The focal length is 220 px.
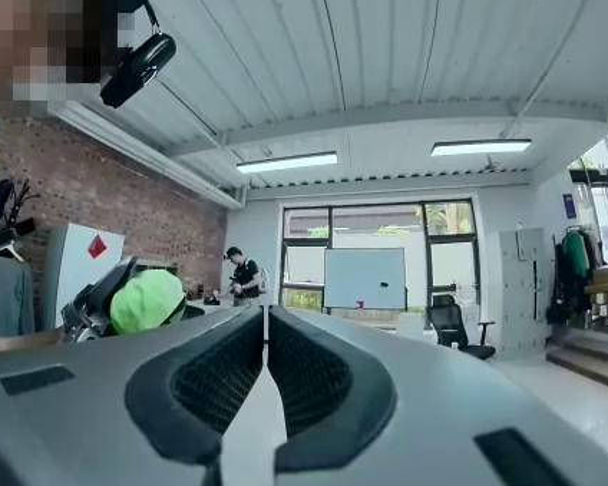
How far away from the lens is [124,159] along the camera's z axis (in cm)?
181.5

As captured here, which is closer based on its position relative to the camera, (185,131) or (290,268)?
(185,131)

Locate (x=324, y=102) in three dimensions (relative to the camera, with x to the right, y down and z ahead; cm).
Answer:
(23.5, -127.1, 175.4)

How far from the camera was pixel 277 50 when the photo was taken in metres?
1.178

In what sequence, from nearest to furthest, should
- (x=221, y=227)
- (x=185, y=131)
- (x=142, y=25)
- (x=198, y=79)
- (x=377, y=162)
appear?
(x=142, y=25) → (x=198, y=79) → (x=185, y=131) → (x=377, y=162) → (x=221, y=227)

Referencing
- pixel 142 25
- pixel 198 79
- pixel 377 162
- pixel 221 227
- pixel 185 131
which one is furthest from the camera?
pixel 221 227

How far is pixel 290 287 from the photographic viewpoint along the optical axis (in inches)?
130.38

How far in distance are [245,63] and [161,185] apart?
1966 millimetres

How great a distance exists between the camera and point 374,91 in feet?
5.305

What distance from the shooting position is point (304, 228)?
11.287 ft

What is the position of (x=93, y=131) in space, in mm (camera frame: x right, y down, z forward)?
(-1938, -973, 1263)

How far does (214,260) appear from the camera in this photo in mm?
3554

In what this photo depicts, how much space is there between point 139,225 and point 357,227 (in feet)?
9.816

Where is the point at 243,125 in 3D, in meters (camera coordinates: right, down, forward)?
(-0.620, -1.235, 2.006)

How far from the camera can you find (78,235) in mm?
1079

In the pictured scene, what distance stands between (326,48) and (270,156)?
1.588m

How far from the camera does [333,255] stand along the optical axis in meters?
2.871

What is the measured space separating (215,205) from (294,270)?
1743 millimetres

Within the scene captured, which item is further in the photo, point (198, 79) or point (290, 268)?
point (290, 268)

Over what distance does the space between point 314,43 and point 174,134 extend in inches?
72.58

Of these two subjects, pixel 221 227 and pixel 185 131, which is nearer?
pixel 185 131

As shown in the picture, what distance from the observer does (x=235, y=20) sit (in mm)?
890

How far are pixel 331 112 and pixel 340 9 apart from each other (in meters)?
1.015
